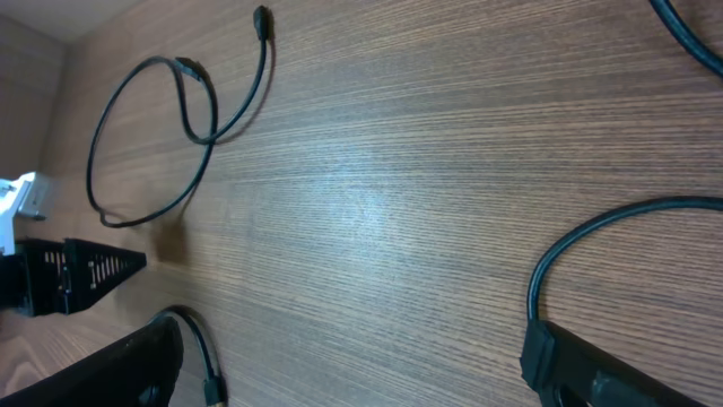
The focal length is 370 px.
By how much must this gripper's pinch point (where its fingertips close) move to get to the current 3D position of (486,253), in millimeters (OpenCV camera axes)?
(74, -6, 114)

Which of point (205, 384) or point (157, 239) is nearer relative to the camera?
point (205, 384)

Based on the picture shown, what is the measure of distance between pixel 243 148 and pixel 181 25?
0.799 ft

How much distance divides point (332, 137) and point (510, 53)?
0.138 meters

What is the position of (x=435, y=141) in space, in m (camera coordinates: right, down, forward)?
(0.051, -0.040, 0.239)

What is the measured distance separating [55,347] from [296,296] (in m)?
0.473

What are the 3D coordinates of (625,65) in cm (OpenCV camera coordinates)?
(13.7, -7.1, 18.6)

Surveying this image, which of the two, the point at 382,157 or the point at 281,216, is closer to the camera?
the point at 382,157

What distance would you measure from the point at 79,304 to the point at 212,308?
116 millimetres

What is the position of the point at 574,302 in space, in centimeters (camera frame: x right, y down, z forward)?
(10.8, 5.0, 18.1)

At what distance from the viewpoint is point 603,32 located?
19.4 centimetres

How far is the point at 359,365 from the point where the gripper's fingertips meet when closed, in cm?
16.5

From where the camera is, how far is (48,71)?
718mm

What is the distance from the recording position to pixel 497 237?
207 mm

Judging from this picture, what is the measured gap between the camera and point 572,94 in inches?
7.79

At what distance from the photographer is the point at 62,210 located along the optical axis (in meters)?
0.598

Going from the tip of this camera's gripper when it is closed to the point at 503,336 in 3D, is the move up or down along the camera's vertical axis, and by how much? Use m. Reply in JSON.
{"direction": "down", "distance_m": 0.037}

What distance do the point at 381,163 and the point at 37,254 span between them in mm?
308

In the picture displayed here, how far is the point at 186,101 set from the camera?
428 mm

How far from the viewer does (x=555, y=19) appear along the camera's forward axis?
0.209 m

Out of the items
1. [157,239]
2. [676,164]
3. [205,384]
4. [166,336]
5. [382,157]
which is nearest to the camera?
[166,336]

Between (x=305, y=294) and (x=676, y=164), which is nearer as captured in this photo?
(x=676, y=164)

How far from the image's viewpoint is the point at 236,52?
1.271 feet

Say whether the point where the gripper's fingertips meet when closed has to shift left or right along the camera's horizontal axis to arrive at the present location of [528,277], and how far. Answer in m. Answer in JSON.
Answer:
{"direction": "right", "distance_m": 0.091}

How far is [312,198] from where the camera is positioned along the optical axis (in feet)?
0.956

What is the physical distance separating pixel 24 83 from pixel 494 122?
2.885 ft

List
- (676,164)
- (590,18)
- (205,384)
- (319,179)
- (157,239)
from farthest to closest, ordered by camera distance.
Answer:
(157,239) → (205,384) → (319,179) → (590,18) → (676,164)
